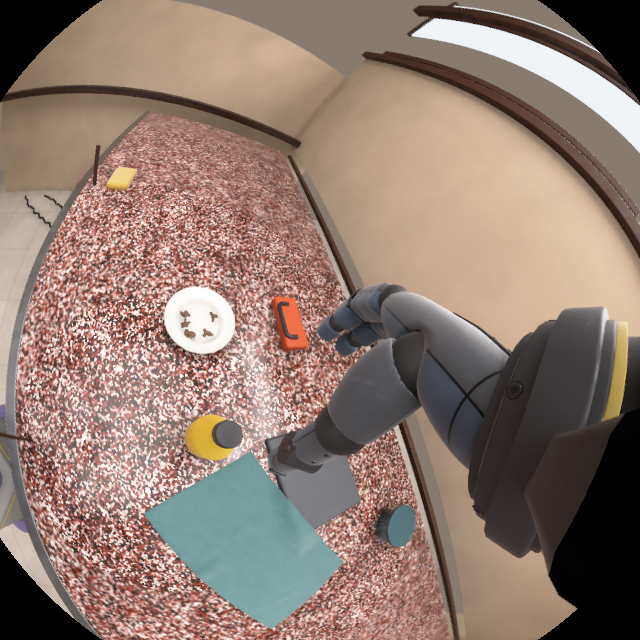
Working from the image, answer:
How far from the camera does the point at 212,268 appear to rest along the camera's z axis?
1.697ft

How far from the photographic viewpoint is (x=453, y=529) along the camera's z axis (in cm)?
55.0

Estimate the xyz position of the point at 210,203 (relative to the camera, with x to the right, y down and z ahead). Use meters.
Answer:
(-0.345, -0.367, 0.616)

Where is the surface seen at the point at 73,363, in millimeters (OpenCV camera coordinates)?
(-417, 74, 231)

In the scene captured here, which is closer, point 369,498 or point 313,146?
point 369,498

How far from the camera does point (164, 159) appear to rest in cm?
57.3

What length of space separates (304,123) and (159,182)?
1445 millimetres

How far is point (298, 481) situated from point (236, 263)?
1.743 feet

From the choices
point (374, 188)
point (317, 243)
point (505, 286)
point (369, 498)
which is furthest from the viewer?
point (374, 188)

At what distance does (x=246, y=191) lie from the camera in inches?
30.09

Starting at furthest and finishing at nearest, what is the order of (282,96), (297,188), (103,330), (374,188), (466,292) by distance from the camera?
(282,96)
(297,188)
(374,188)
(466,292)
(103,330)

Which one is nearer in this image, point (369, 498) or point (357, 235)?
point (369, 498)

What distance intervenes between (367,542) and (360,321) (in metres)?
0.59

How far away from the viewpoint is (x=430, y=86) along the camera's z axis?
636mm

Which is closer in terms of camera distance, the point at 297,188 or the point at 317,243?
the point at 317,243

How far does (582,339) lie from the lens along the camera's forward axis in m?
0.02

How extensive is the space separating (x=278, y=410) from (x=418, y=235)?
2.497 ft

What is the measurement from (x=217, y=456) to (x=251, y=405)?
178 millimetres

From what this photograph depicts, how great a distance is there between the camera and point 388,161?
2.865 ft

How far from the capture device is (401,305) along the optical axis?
0.296ft

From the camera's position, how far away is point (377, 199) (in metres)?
0.93

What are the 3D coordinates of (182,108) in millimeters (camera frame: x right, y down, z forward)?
(-944, -1452, 924)

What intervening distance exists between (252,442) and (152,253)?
0.46m
